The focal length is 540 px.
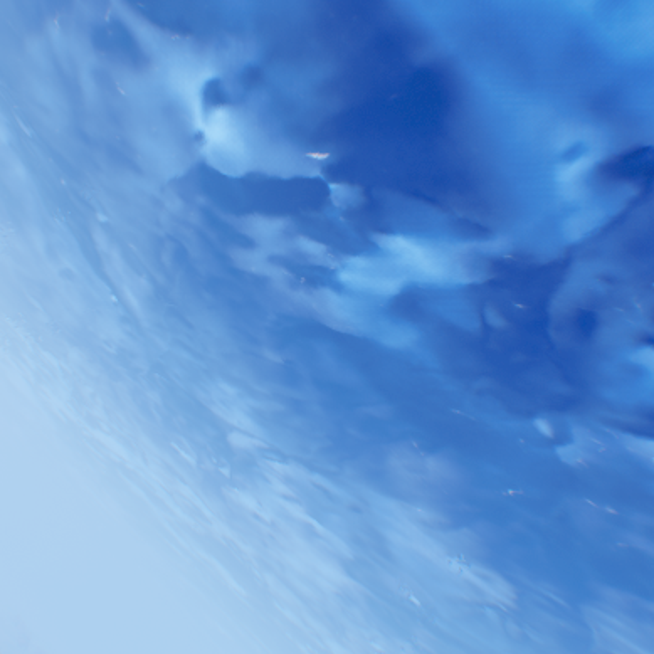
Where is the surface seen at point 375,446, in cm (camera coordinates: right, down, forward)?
(120, 316, 1499)

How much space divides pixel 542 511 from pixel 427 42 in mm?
9882

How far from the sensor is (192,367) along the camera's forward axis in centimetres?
1934

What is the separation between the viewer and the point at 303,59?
845cm

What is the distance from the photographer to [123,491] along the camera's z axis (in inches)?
1865

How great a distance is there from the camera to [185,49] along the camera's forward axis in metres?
9.69

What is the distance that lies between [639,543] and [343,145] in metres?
9.34

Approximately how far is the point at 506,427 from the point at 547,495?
6.09 feet

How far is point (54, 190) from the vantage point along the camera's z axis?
17.0 m

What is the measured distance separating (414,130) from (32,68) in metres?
11.1

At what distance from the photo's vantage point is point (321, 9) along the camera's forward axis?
25.4ft

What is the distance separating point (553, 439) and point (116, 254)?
13668 millimetres

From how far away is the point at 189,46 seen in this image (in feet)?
31.5

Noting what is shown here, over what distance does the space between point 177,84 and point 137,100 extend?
1637 mm

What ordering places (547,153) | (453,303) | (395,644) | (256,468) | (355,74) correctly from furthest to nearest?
(395,644) → (256,468) → (453,303) → (355,74) → (547,153)

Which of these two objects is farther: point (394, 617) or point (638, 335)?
point (394, 617)

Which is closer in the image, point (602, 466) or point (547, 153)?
point (547, 153)

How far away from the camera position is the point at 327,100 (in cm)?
870

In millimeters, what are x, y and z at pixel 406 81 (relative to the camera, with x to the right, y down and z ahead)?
(1096, -3558, 7779)

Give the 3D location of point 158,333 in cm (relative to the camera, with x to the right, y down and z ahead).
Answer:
(-628, 22, 1927)

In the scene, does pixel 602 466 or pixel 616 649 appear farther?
pixel 616 649

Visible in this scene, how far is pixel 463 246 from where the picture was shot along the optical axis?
9115mm

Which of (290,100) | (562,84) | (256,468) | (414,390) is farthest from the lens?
(256,468)
